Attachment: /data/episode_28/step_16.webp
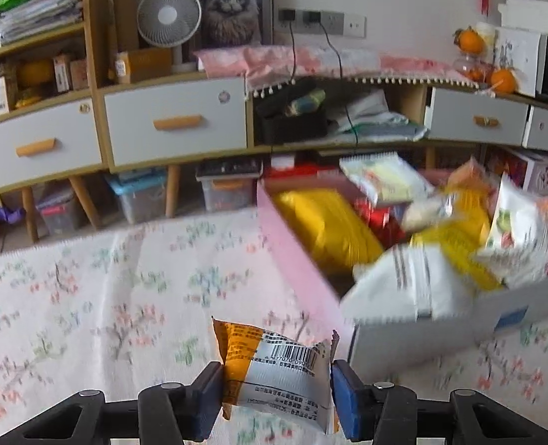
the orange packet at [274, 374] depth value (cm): 13.1
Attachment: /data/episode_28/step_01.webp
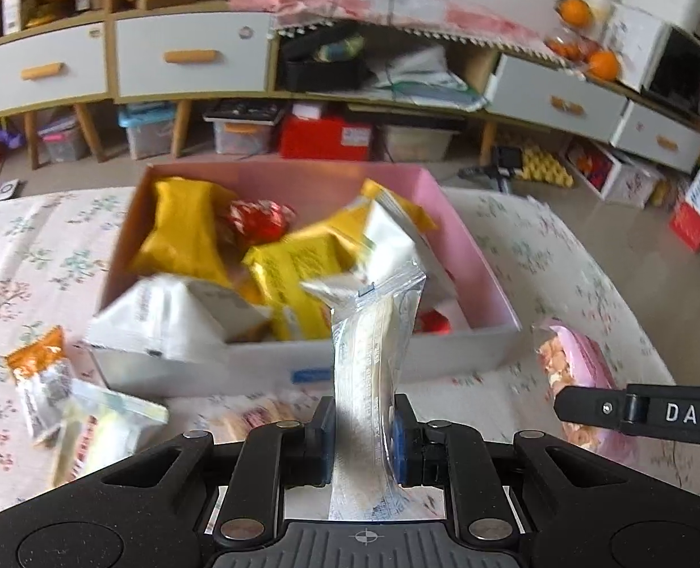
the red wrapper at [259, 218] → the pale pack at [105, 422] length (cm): 18.6
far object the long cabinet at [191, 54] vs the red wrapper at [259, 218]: long cabinet
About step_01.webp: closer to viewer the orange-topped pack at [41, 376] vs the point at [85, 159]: orange-topped pack at [41, 376]
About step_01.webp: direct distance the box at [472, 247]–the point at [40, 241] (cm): 37.5
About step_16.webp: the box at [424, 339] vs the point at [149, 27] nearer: box at [424, 339]
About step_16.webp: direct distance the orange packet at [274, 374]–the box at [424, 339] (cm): 10.5
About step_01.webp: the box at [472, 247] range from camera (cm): 31.1
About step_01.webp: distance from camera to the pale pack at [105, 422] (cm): 20.0
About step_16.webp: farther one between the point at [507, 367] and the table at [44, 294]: table at [44, 294]
